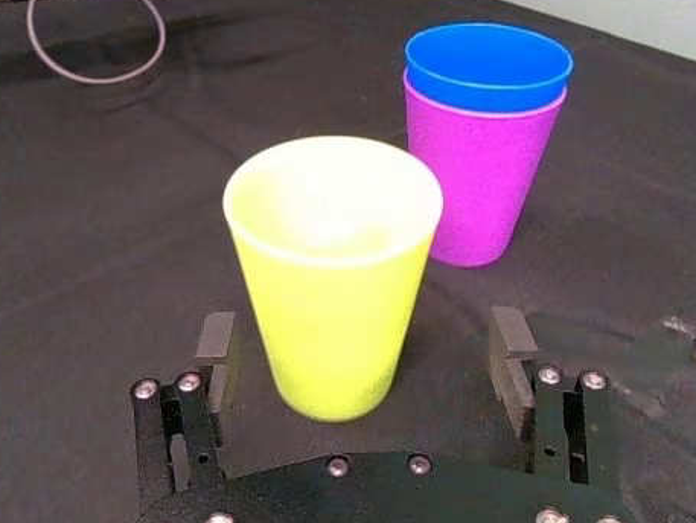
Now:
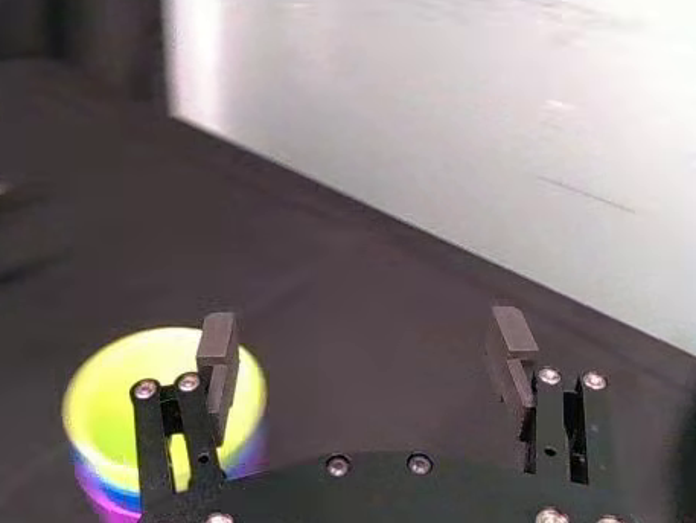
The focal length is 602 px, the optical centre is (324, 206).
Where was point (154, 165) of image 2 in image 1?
out of view
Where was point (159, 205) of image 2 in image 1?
[382, 18]
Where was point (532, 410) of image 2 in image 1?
on the gripper
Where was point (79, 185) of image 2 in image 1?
[305, 3]
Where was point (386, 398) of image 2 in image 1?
[637, 157]
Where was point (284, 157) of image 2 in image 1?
hidden
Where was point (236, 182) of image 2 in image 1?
[453, 5]
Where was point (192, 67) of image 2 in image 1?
out of view
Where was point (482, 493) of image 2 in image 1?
on the gripper
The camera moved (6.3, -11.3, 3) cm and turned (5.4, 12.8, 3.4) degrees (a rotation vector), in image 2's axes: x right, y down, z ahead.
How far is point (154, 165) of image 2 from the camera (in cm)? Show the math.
Same point in image 1: out of view, so can't triangulate
Estimated depth ≈ 56.8 cm
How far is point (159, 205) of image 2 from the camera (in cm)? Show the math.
Same point in image 1: (382, 18)
Lens distortion: small
Corrected for the turn = (382, 18) rotated by (-5.4, -12.8, -3.4) degrees = (238, 79)
Parallax in y = 79 − 205 = -126 px
Pixels from centre = 79 − 206 = -127 px
Depth = (focal length × move down − pixels from centre × move ahead) ÷ parallax = (602 × (-11.3) − (-127) × 3) ÷ (-126) = (-6802.6 − (-381)) ÷ (-126) = -6421.6 ÷ (-126) = 51.0 cm
